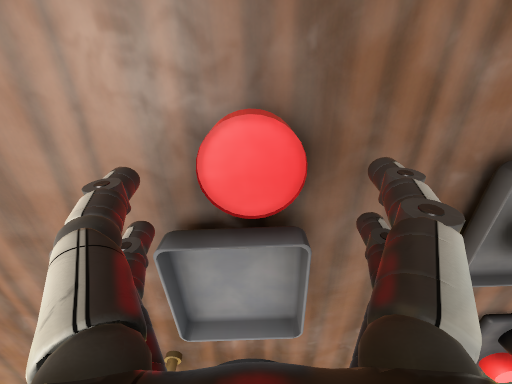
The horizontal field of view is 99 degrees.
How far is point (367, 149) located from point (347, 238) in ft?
0.28

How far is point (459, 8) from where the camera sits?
0.424ft

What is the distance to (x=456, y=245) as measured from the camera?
59 mm

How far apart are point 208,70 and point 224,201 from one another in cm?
8.8

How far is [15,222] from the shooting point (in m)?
0.20

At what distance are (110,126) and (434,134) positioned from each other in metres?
0.24

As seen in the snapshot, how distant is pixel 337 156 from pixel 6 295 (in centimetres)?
37.0

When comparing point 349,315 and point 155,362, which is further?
point 349,315

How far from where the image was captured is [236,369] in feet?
0.11

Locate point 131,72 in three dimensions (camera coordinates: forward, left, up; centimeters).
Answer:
(14.2, 8.1, 7.8)

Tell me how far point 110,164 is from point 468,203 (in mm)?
302

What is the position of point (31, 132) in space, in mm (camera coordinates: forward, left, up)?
(159, 163, 43)

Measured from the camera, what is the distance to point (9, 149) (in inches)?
6.47

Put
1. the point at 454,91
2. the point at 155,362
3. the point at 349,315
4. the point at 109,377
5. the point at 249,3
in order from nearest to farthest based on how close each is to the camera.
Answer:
the point at 109,377 < the point at 155,362 < the point at 249,3 < the point at 454,91 < the point at 349,315

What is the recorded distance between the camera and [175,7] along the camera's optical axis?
0.418ft

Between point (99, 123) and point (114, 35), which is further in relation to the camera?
point (99, 123)

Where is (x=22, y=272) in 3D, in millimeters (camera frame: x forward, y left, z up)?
(223, 238, -82)

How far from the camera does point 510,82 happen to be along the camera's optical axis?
0.485ft

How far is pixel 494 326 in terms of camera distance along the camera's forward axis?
0.844 ft

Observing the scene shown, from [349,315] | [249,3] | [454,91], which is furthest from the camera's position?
[349,315]

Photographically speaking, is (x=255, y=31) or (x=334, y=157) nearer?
(x=255, y=31)

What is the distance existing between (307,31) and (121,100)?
130 mm

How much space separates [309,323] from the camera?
0.880 ft
